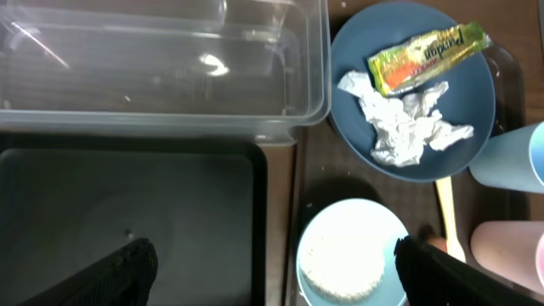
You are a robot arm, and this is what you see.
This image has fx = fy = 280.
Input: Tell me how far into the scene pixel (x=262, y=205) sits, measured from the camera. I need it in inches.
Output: It's about 11.8 in away.
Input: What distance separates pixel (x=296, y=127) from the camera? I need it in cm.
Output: The depth is 31.8 cm.
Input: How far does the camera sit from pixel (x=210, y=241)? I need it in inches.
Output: I'd estimate 11.3 in.
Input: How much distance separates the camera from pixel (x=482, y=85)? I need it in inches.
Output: 12.3 in or so.
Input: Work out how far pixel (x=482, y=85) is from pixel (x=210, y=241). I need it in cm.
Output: I'd say 34.9 cm.
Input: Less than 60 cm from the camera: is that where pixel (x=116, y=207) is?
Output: Yes
